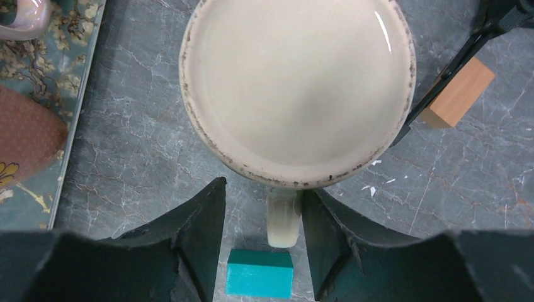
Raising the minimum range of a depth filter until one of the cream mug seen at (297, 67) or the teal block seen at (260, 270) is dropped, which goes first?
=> The cream mug.
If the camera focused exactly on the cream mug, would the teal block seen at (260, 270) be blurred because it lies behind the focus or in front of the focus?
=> Behind the focus.
